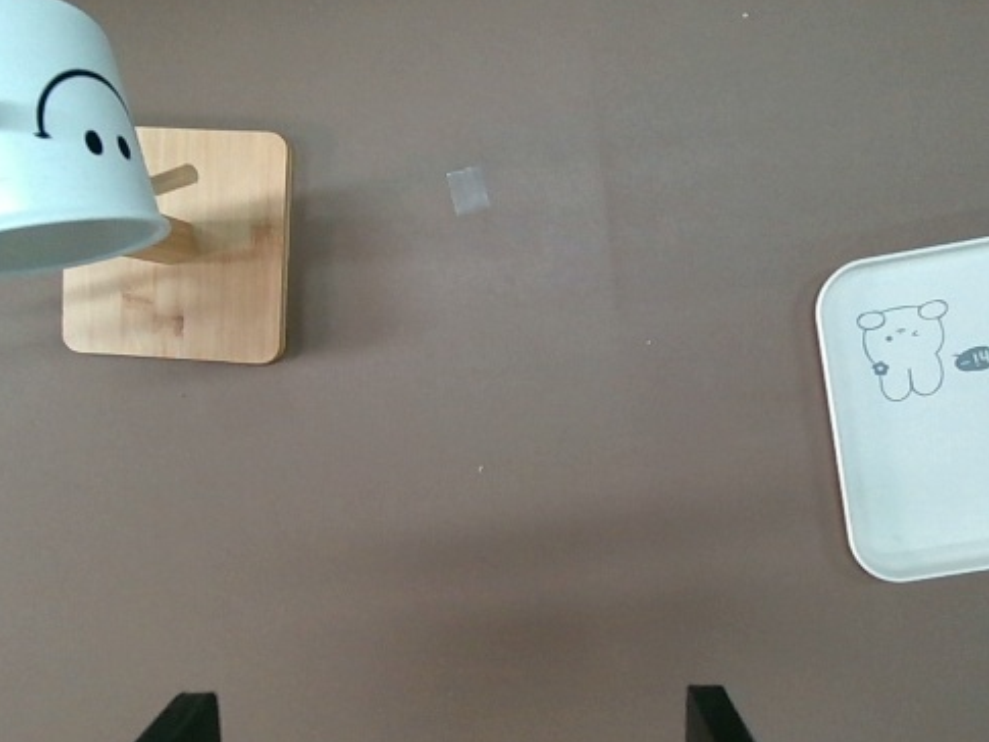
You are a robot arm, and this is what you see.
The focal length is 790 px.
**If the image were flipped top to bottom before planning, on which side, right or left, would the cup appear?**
left

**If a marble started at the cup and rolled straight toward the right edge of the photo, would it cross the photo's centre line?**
yes

